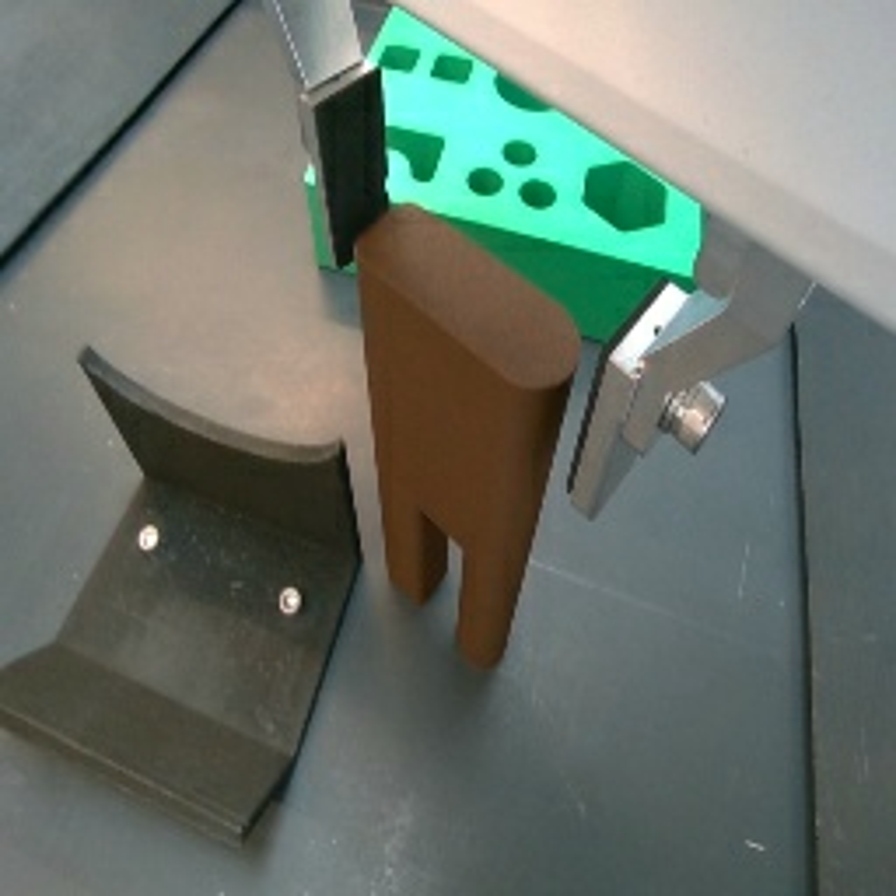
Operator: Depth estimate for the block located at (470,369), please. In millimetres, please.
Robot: approx. 135 mm
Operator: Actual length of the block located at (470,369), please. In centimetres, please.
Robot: approx. 13.9 cm
